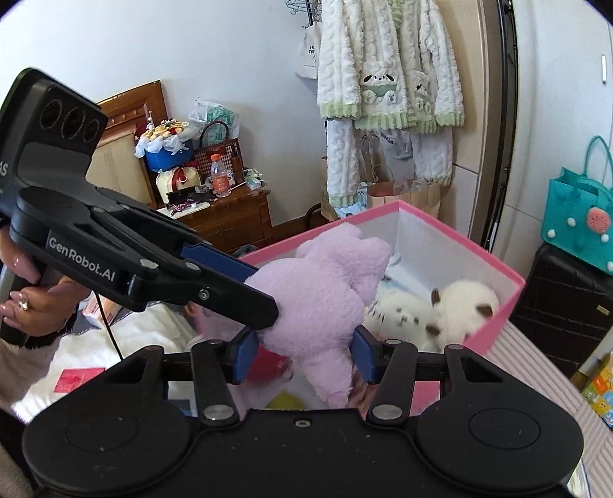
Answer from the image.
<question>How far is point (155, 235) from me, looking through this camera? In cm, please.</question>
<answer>17.1 cm.</answer>
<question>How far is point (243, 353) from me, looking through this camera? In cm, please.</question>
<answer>11.3 cm.</answer>
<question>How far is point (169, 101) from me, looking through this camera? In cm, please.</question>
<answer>103.1 cm.</answer>
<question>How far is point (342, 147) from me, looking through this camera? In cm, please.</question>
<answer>91.0 cm.</answer>
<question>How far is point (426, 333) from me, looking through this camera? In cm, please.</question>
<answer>28.0 cm.</answer>
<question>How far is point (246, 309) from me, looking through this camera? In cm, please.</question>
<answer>12.8 cm.</answer>
